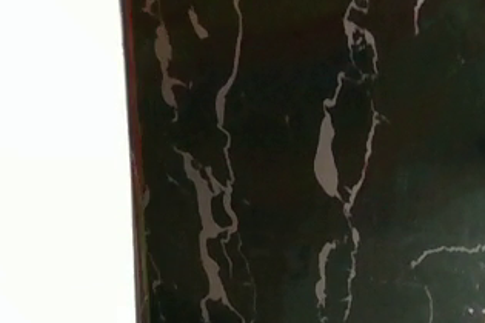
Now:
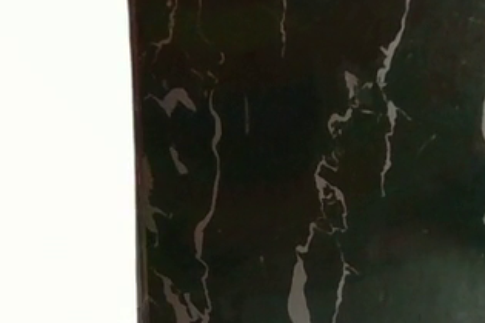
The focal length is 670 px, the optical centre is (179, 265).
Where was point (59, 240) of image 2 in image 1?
[73, 128]
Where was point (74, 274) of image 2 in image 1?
[90, 162]
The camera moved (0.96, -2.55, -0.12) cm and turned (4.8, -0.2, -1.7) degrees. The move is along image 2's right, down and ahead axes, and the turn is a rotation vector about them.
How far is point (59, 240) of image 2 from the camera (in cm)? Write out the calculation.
Same point in image 1: (73, 128)
Lens distortion: small
Without the rotation = (73, 128) rotated by (-4.8, 0.2, 1.7) degrees = (80, 183)
Parallax in y = 183 − 240 = -57 px
Pixels from centre = 183 − 265 = -82 px
Depth = (focal length × move down − pixels from centre × move ahead) / parallax = (670 × (-2.55) − (-82) × (-0.12)) / (-57) = (-1708.5 − 9.84) / (-57) = -1718.34 / (-57) = 30.1 cm
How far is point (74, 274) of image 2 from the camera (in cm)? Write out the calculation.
Same point in image 1: (90, 162)
Lens distortion: small
Without the rotation = (90, 162) rotated by (-4.8, 0.2, 1.7) degrees = (95, 216)
Parallax in y = 216 − 274 = -58 px
Pixels from centre = 216 − 265 = -49 px
Depth = (focal length × move down − pixels from centre × move ahead) / parallax = (670 × (-2.55) − (-49) × (-0.12)) / (-58) = (-1708.5 − 5.88) / (-58) = -1714.38 / (-58) = 29.6 cm
